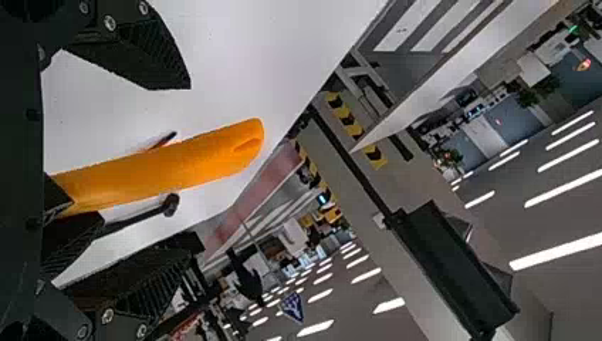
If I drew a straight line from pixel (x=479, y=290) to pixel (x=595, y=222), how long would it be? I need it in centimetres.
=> 333.8 cm
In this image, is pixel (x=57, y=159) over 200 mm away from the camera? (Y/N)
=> Y
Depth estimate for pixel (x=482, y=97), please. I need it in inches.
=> 388.4 in
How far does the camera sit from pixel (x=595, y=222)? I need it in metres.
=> 3.707 m
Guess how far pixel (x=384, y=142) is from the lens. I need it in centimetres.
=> 272.6 cm
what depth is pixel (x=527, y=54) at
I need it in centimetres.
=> 824.8 cm
